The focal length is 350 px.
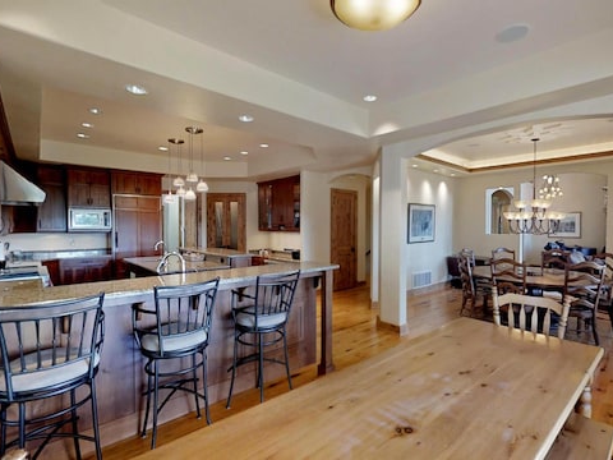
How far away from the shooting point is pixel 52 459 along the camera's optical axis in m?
2.23

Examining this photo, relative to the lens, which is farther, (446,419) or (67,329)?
(67,329)

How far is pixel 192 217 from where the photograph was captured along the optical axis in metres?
9.60

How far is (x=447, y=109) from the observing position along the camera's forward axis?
11.0 feet

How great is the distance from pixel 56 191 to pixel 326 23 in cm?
596

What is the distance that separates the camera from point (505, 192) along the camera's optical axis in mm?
8491

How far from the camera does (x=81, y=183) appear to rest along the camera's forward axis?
6.44 m

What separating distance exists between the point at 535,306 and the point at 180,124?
15.0ft

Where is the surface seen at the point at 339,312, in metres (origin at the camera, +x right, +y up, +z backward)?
(0.54, -1.34, -5.68)

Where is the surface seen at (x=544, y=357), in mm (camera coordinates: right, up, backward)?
(1162, -619, -1631)

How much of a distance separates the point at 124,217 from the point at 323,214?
3795 millimetres

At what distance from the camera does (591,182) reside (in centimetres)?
809

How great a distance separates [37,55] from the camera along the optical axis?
231 cm

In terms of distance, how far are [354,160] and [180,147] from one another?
3.08m

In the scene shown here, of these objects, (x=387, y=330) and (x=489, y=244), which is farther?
(x=489, y=244)

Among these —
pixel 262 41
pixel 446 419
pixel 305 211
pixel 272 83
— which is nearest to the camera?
pixel 446 419

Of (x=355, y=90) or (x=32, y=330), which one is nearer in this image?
(x=32, y=330)

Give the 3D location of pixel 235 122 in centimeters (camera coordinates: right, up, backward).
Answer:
(-71, 110, -362)

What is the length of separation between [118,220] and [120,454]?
5.21 metres

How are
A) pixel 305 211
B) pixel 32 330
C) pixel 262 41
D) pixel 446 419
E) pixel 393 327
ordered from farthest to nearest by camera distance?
pixel 305 211 > pixel 393 327 > pixel 262 41 > pixel 32 330 > pixel 446 419

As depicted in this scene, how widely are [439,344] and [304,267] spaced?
176cm

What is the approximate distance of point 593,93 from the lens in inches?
107

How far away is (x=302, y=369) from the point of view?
3.52 metres
